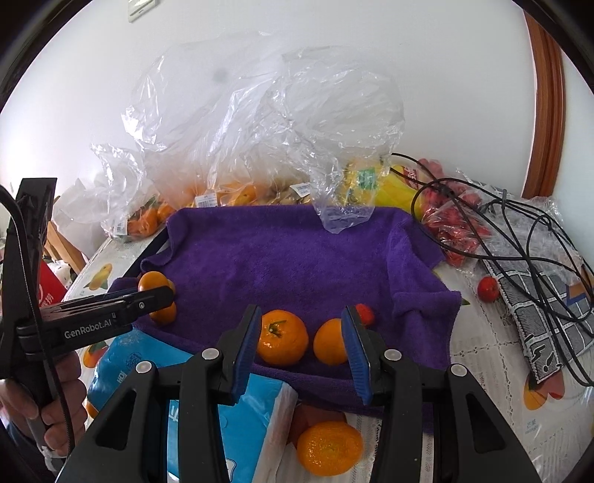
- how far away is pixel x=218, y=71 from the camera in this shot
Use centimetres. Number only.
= 19.4
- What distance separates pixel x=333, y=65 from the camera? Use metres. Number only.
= 0.122
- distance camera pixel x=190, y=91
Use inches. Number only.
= 7.5
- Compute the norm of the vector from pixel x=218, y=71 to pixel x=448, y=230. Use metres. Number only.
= 0.330
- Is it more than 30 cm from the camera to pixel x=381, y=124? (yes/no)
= No
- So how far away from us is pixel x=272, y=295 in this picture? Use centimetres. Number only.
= 22.6
